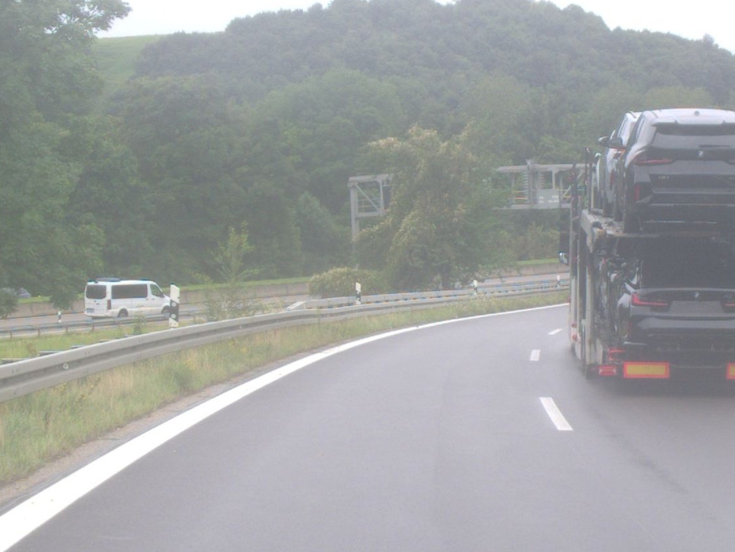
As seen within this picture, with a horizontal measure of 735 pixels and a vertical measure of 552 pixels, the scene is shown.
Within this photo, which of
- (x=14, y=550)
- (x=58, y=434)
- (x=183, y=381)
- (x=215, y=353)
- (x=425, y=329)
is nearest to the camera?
(x=14, y=550)

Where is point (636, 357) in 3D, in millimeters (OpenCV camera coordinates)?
(3347, 1014, 28423)

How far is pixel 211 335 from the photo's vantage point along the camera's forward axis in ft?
104

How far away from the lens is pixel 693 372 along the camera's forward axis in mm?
27798

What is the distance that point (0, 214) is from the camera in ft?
180

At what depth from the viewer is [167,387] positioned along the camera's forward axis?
83.2ft

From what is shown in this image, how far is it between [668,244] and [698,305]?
0.83 m

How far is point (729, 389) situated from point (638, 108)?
21.0 ft

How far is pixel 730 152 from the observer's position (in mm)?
27655

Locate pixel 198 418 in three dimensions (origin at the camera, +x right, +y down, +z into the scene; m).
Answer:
(-1.75, 1.47, 23.58)

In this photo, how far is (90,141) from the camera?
57.5 meters

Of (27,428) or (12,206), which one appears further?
(12,206)

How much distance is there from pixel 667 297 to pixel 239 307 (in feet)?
40.7

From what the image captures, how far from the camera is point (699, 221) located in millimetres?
28015

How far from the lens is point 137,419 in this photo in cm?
2178

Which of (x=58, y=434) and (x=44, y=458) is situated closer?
(x=44, y=458)

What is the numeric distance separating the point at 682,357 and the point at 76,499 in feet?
45.7

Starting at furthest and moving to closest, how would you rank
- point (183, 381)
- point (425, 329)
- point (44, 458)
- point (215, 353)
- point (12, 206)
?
point (425, 329), point (12, 206), point (215, 353), point (183, 381), point (44, 458)

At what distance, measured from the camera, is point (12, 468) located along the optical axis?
16127mm

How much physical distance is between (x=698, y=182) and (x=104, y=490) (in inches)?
530

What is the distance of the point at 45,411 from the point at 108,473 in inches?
110

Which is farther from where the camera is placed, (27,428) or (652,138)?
(652,138)

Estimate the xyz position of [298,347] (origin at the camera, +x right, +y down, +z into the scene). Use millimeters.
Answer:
(-1227, 1266, 40372)
